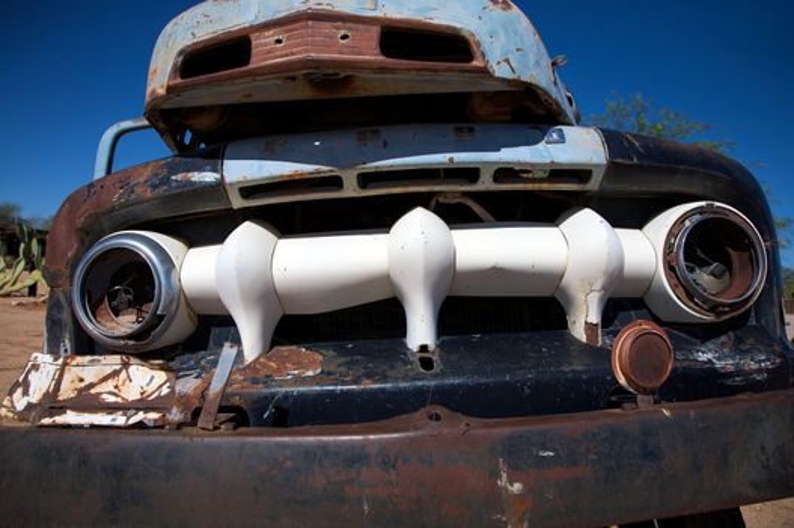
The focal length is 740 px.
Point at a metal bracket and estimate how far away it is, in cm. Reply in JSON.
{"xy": [217, 386], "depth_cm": 121.3}
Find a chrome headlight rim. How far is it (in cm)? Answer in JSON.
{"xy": [158, 300], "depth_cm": 130.7}
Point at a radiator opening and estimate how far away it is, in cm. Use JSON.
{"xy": [419, 178], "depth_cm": 129.7}
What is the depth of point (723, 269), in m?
1.43
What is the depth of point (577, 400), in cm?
124.9
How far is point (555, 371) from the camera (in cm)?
125.2
